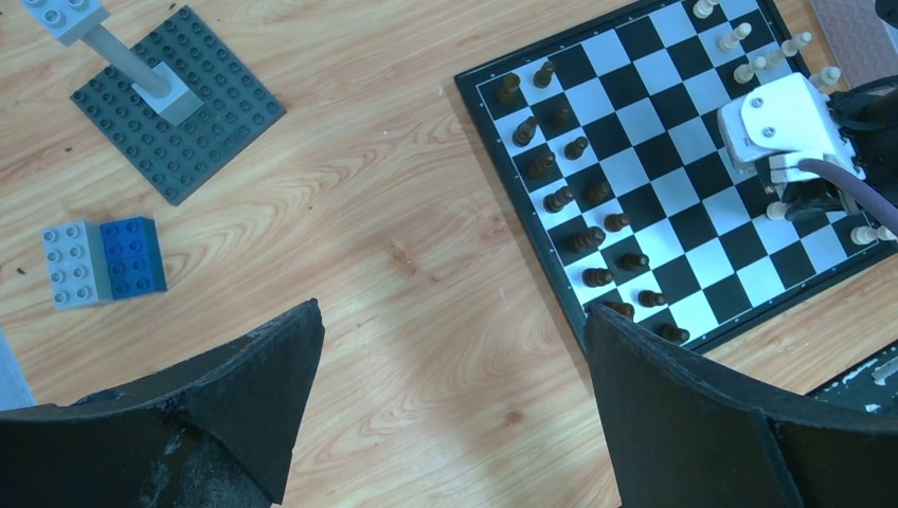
- Could you tell me how far to the left or right the chessboard at (593, 105) is from the fingers (inches)? Tell me briefly.
- Something like 4.9 inches to the right.
- Could you tell me how far to the left or right the dark grey studded baseplate at (179, 153) is from the fingers (inches)? Tell me briefly.
- Something like 9.4 inches to the left.
- Could you tell me how far to the left or right the blue brick at (129, 235) is from the fingers (inches)? Tell me briefly.
- Something like 10.5 inches to the left.
- What advance is still needed to bring the fingertips level with the dark grey studded baseplate at (179, 153) (inches)? Answer in a sentence.
- That'd be 9.2 inches.
- Approach-axis distance from fingertips to the chessboard at (593, 105), please. Report lengths in inches. Tell me briefly.
- Approximately 11.3 inches.
